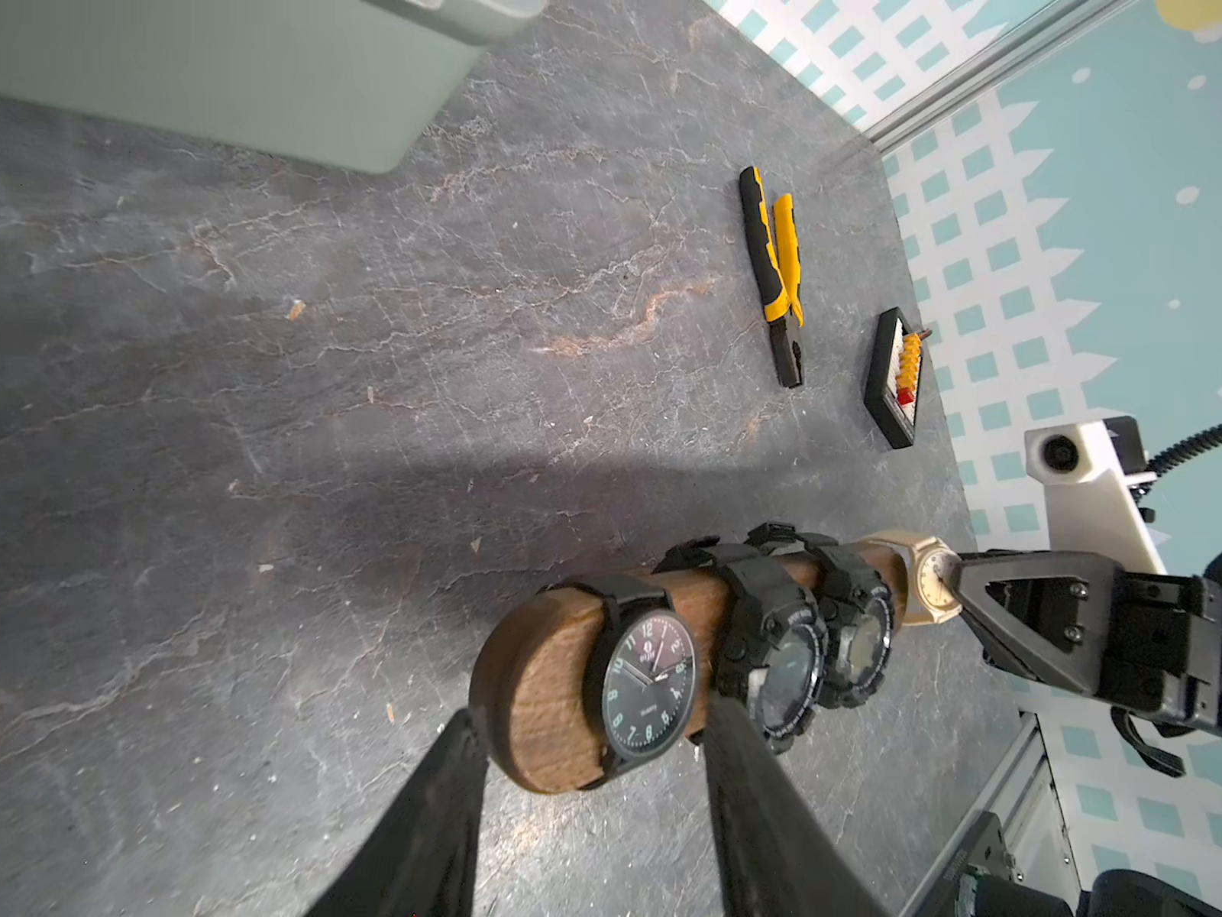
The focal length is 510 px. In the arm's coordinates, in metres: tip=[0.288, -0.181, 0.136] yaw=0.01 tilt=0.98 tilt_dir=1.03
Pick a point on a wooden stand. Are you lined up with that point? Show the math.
Wooden stand: at (544, 743)
Spot straight below the gripper: (463, 702)
Error right in the image: about 0.017 m
Error up in the image: about -0.009 m
Image right, in the arm's axes = (cos(yaw), sin(yaw)) = (cos(0.01), sin(0.01)) = (1.000, 0.010)
Image up, in the arm's axes = (-sin(yaw), cos(yaw)) = (-0.010, 1.000)
Move = error right * image right + error up * image up = 0.017 * (1.000, 0.010) + (-0.009) * (-0.010, 1.000) = (0.017, -0.009) m
Goal = tip + move = (0.288, -0.181) + (0.017, -0.009) = (0.305, -0.190) m
Distance to move = sqrt(0.017^2 + (-0.009)^2) = 0.019 m
Lined up (within 0.02 m)? 0.019 < 0.02, so yes
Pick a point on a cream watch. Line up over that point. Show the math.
Cream watch: at (926, 555)
Spot straight below the gripper: (463, 702)
Error right in the image: about 0.247 m
Error up in the image: about 0.052 m
Image right, in the arm's axes = (cos(yaw), sin(yaw)) = (cos(0.01), sin(0.01)) = (1.000, 0.010)
Image up, in the arm's axes = (-sin(yaw), cos(yaw)) = (-0.010, 1.000)
Move = error right * image right + error up * image up = 0.247 * (1.000, 0.010) + 0.052 * (-0.010, 1.000) = (0.246, 0.054) m
Goal = tip + move = (0.288, -0.181) + (0.246, 0.054) = (0.534, -0.127) m
Distance to move = sqrt(0.246^2 + 0.054^2) = 0.252 m
Lined up before moving (within 0.02 m)? 0.252 >= 0.02, so no
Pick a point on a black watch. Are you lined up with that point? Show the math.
Black watch: at (855, 597)
Spot straight below the gripper: (463, 702)
Error right in the image: about 0.152 m
Error up in the image: about 0.028 m
Image right, in the arm's axes = (cos(yaw), sin(yaw)) = (cos(0.01), sin(0.01)) = (1.000, 0.010)
Image up, in the arm's axes = (-sin(yaw), cos(yaw)) = (-0.010, 1.000)
Move = error right * image right + error up * image up = 0.152 * (1.000, 0.010) + 0.028 * (-0.010, 1.000) = (0.152, 0.030) m
Goal = tip + move = (0.288, -0.181) + (0.152, 0.030) = (0.440, -0.151) m
Distance to move = sqrt(0.152^2 + 0.030^2) = 0.155 m
Lined up (within 0.02 m)? 0.155 >= 0.02, so no
